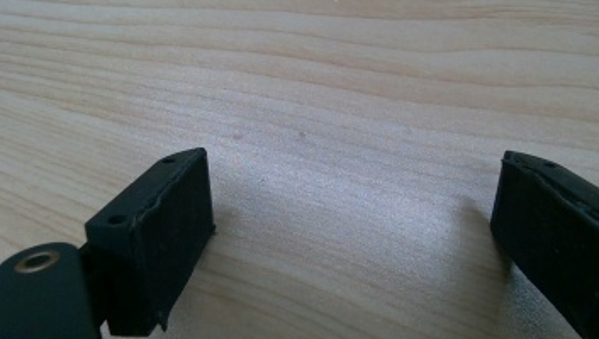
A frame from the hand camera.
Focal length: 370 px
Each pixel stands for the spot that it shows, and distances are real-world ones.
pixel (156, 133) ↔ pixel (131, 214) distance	60 millimeters
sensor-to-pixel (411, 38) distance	131 millimeters
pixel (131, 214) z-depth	64 millimeters
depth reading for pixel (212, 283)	97 millimeters
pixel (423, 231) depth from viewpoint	100 millimeters
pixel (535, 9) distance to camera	136 millimeters
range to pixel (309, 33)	134 millimeters
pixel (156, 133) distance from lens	118 millimeters
